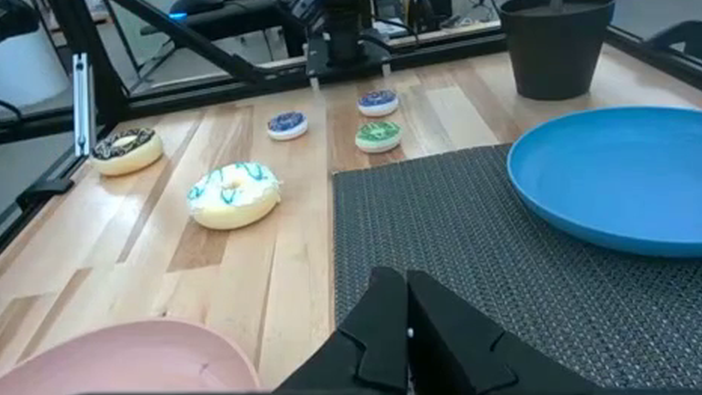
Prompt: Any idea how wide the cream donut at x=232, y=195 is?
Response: Maybe 0.078 m.

